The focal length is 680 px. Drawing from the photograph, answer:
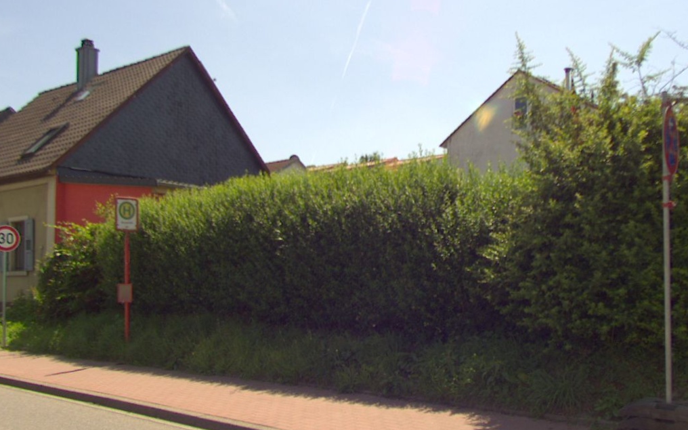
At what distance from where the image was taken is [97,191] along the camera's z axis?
63.1ft

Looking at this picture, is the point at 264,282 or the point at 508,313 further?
the point at 264,282

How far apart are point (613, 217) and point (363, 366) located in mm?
3658

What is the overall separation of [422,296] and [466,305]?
585 mm

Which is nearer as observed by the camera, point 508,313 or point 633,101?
point 633,101

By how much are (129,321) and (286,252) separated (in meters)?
4.02

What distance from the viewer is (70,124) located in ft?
76.8

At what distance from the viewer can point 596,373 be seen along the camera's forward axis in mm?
6905

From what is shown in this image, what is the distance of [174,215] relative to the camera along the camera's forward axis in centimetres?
1299

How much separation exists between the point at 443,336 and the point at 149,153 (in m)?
16.3

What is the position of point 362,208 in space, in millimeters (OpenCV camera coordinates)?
(269, -75, 9678)

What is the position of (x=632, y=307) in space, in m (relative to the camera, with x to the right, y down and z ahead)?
(2.96, 0.92, 6.80)

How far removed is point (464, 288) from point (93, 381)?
6022mm

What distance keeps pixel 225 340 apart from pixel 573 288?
597 centimetres

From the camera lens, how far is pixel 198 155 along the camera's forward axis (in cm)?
2427

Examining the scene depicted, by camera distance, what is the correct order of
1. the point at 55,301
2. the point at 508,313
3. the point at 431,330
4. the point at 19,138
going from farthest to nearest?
1. the point at 19,138
2. the point at 55,301
3. the point at 431,330
4. the point at 508,313

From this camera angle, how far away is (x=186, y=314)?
12870 millimetres

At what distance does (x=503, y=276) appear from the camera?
7.86 metres

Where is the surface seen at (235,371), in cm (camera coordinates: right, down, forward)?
(-164, 230, 1010)

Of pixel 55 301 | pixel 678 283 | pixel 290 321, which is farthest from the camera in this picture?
pixel 55 301

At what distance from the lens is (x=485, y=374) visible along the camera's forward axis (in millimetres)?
7388

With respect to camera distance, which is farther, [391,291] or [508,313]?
[391,291]

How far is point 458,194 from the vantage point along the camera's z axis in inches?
361
